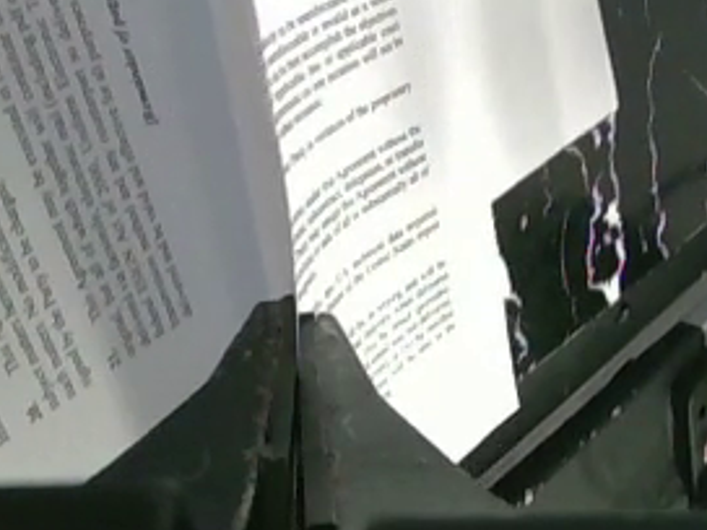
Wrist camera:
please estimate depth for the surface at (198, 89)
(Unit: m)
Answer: In camera coordinates, the surface at (198, 89) has a depth of 0.233 m.
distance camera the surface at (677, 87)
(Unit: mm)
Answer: The distance from the camera to the surface at (677, 87) is 387 mm.
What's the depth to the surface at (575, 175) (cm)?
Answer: The camera sees the surface at (575, 175) at a depth of 34.9 cm.
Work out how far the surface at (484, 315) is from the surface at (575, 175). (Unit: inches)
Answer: The vector from the surface at (484, 315) to the surface at (575, 175) has a length of 2.4 in.
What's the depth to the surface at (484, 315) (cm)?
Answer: The estimated depth of the surface at (484, 315) from the camera is 32.7 cm.
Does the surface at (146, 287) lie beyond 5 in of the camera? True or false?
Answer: True
